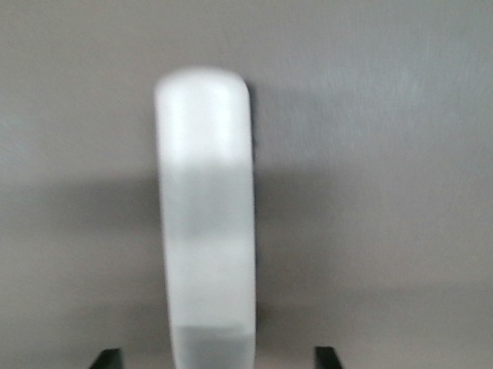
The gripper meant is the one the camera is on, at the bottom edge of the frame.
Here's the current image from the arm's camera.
gripper approach distance the brush handle at (206, 226): 10 mm.
TCP centering move for the brush handle at (206, 226): 5 mm left / 55 mm up.
